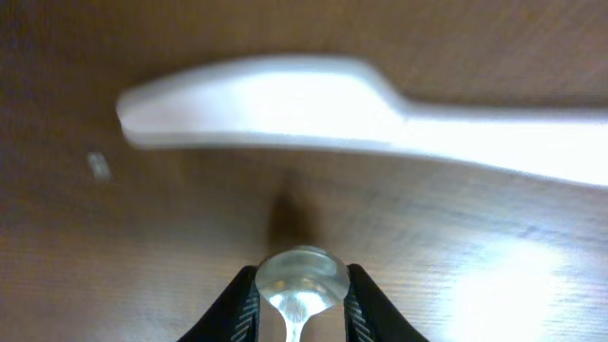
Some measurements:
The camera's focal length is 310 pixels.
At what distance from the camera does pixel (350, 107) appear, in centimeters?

10.2 cm

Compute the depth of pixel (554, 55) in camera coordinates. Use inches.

4.0 in

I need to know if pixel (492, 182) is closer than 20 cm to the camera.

yes

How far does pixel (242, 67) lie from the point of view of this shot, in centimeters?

9.8 cm

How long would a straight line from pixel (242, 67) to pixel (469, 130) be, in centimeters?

7.9 cm

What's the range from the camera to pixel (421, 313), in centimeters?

12.4 cm

